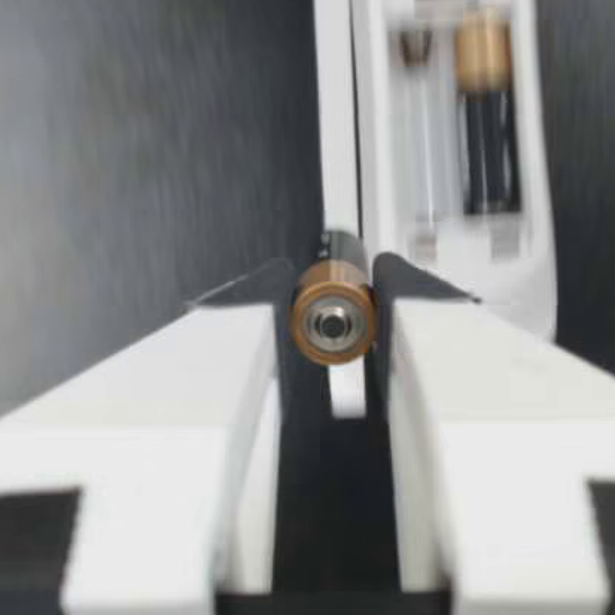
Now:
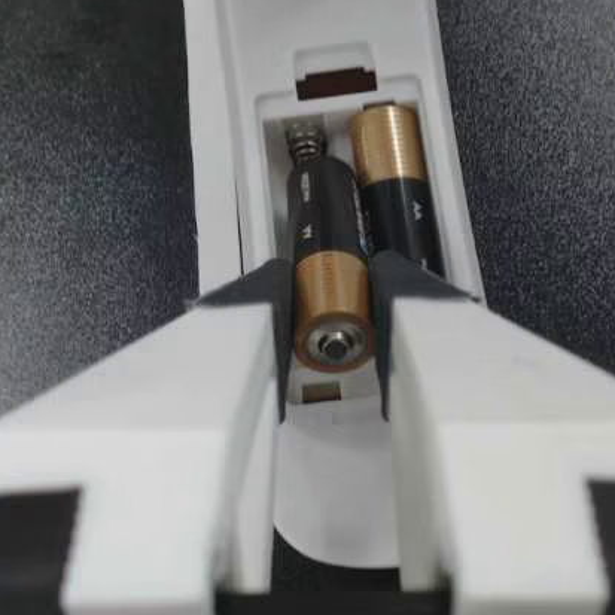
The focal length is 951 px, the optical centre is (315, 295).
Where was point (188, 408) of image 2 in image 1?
on the gripper
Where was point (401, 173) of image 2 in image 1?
[491, 81]
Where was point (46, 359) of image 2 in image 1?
[200, 209]
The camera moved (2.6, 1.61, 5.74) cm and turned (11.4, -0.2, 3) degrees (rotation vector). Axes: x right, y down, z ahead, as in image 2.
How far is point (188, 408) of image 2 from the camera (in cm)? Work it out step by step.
Match in image 1: it moves with the camera, so can't triangulate
Estimated depth ≈ 7.2 cm
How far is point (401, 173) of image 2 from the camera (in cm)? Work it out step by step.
Match in image 1: (491, 81)
Lens distortion: small
Corrected for the turn = (491, 81) rotated by (-11.4, 0.2, -3) degrees = (484, 265)
Shift in y = 265 - 173 = 92 px
Pixels from centre = 265 - 295 = -30 px
Depth = (focal length × move down - pixels from centre × move ahead) / shift = (951 × 1.61 - (-30) × 5.74) / 92 = (1531.11 - (-172.2)) / 92 = 1703.31 / 92 = 18.5 cm
